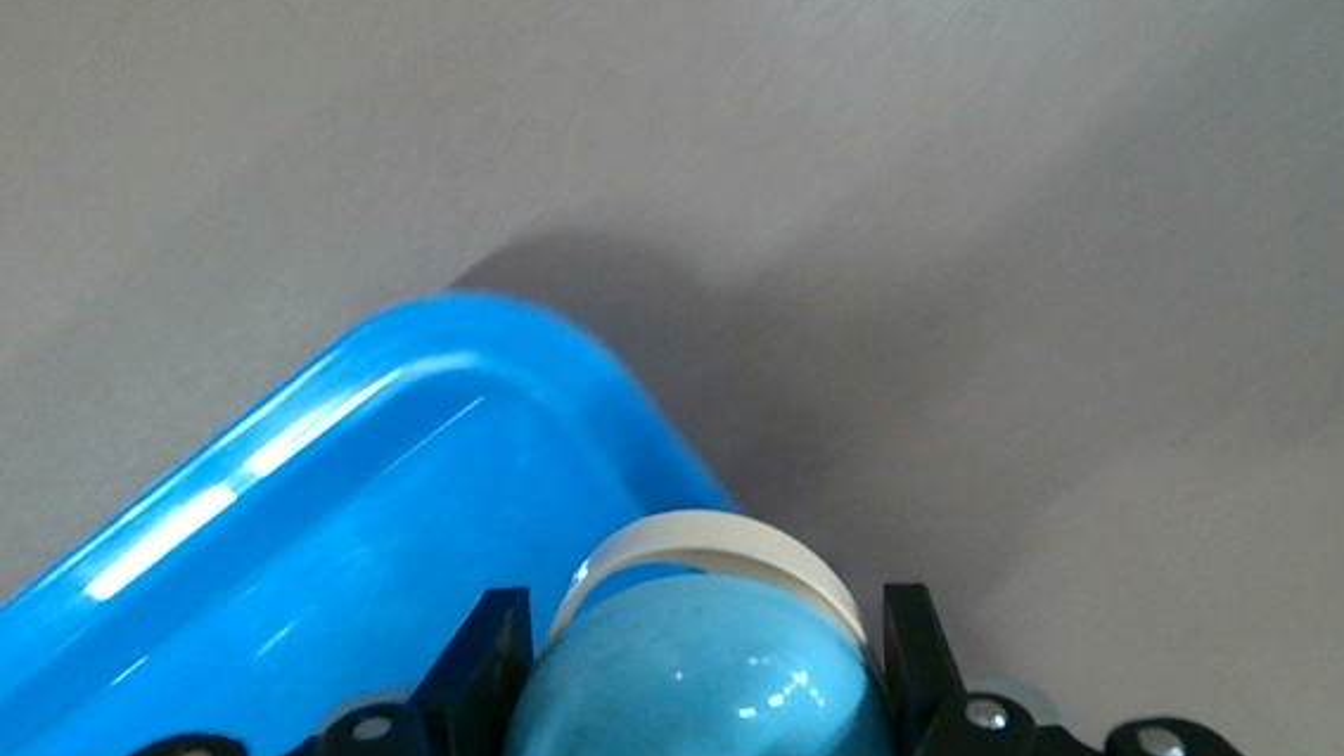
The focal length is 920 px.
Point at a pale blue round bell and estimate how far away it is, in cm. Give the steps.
Position in the image: (702, 690)
Edges: (515, 714), (887, 714)
Size in the image = 887 − 515 = 372 px
Actual size ≈ 5.2 cm
Distance from the camera = focal length × actual size ÷ size in the image = 920 × 5.2 ÷ 372 = 12.9 cm
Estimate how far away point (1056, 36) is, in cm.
18.2
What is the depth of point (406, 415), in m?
0.182
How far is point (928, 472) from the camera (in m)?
0.195
